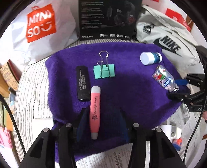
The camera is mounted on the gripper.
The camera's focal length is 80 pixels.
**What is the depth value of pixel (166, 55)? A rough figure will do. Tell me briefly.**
Approximately 0.23 m.

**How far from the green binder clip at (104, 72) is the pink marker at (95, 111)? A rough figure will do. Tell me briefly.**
About 0.08 m, straight-line.

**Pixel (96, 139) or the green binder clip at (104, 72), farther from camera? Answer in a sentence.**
I think the green binder clip at (104, 72).

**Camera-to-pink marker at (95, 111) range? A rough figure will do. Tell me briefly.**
About 0.12 m from the camera.

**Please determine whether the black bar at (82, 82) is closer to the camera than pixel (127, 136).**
No.

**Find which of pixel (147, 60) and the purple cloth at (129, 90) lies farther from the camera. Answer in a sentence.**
Pixel (147, 60) is more distant.

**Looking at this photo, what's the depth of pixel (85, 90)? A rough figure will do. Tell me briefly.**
0.14 m or so.

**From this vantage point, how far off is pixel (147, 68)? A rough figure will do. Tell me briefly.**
0.19 m from the camera.

